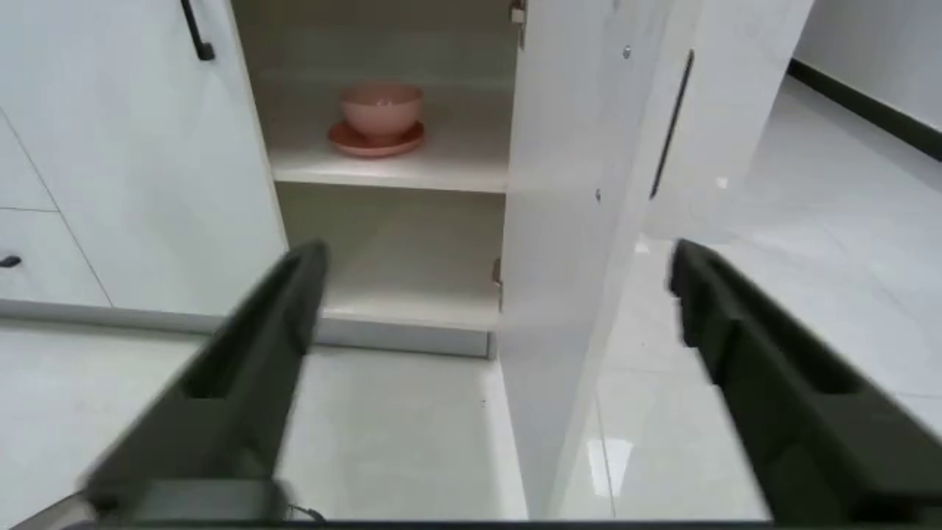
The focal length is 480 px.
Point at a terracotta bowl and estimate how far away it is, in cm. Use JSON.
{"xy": [380, 105], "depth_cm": 76.1}
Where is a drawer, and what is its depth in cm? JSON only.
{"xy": [53, 277], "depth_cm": 92.6}
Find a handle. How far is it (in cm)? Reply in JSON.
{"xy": [203, 49], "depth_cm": 60.0}
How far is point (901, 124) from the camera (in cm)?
196.1
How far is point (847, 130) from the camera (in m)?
1.80
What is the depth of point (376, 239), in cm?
103.8
